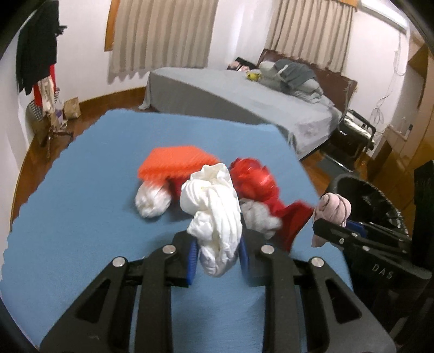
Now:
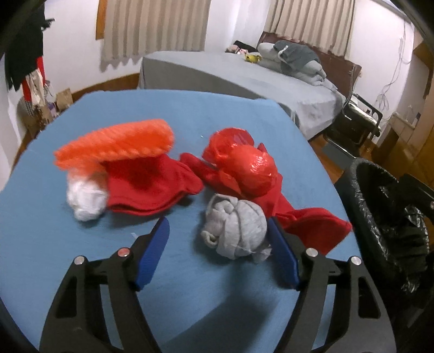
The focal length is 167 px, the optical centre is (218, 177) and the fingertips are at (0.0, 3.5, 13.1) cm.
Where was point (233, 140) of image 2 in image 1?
[250, 165]
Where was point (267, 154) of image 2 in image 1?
[270, 173]
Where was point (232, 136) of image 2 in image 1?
[249, 163]
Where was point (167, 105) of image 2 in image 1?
[191, 131]
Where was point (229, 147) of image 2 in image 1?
[247, 170]
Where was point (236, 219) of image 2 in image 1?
[251, 212]
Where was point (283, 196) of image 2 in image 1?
[280, 200]
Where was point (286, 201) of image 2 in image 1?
[282, 203]
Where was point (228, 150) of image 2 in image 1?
[246, 172]
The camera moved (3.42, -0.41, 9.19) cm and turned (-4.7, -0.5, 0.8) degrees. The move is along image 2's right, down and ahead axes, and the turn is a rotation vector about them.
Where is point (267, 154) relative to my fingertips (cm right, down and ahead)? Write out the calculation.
In image 1: (270, 173)
Lens distortion: small
With the camera's turn undone = (270, 173) rotated by (4.7, 0.5, -0.8) degrees = (272, 158)
Disparity in x = 272 - 267 = 5 px, too small to triangulate
Estimated depth: about 13.7 cm
Right of the camera: about 4.2 cm
Down from the camera: about -2.0 cm
From the fingertips = (right, down, depth) - fingertips = (4.2, -2.0, 13.7) - (0.0, 3.5, 13.1) = (4.2, -5.5, 0.6) cm
Between the fingers? no
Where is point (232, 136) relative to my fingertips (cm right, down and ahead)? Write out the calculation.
In image 1: (249, 163)
Lens distortion: small
With the camera's turn undone = (249, 163) rotated by (4.7, 0.5, -0.8) degrees = (251, 149)
Disparity in x = 251 - 232 = 19 px
Pixels from centre = 251 - 218 = 33 px
Depth = (focal length * move right - pixels from centre * move ahead) / disparity = (167 * 3.42 - 33 * 9.19) / 19 = (571.14 - 303.27) / 19 = 267.87 / 19 = 14.1 cm
Right of the camera = (x - centre x) * depth / focal length = (232 - 218) * 14.1 / 167 = 1.2 cm
Down from the camera = (y - centre y) * depth / focal length = (136 - 177) * 14.1 / 167 = -3.5 cm
From the fingertips = (right, down, depth) - fingertips = (1.2, -3.5, 14.1) - (0.0, 3.5, 13.1) = (1.2, -7.0, 1.0) cm
Between the fingers? no
